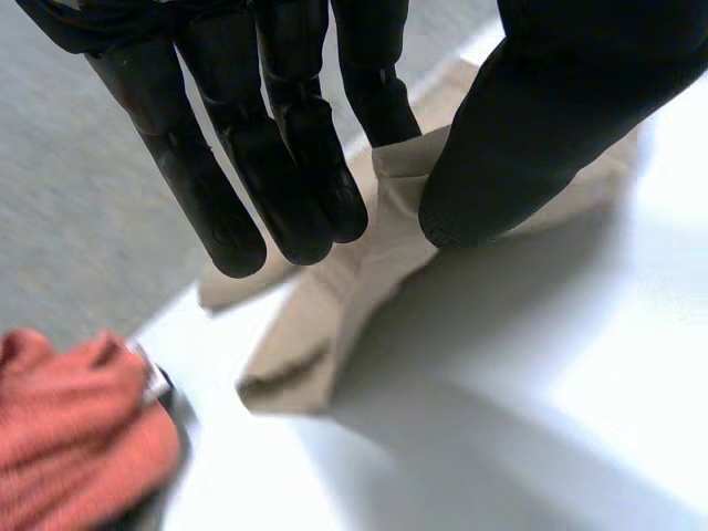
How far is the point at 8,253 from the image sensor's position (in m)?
0.562

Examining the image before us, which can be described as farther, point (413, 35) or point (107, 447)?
point (413, 35)

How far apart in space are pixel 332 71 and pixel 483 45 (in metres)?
0.273

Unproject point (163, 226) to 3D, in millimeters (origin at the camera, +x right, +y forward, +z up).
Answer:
(-288, 649, 65)

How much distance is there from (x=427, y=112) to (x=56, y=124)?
51.5 cm

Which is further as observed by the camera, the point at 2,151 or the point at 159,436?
the point at 2,151

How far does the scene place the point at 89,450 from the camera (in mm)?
271

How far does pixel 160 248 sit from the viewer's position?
2.139 feet

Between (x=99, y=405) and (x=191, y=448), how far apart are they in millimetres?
70

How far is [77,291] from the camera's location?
1.991 ft

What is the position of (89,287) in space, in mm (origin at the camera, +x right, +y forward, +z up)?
(-378, 613, -25)

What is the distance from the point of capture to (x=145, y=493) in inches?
10.97

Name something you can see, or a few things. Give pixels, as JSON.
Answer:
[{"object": "tan cloth", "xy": [333, 321]}]

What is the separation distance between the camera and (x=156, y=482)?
0.285m

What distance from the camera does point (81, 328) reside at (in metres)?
0.616

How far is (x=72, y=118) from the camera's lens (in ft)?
1.885

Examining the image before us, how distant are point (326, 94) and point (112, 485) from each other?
65.5 centimetres
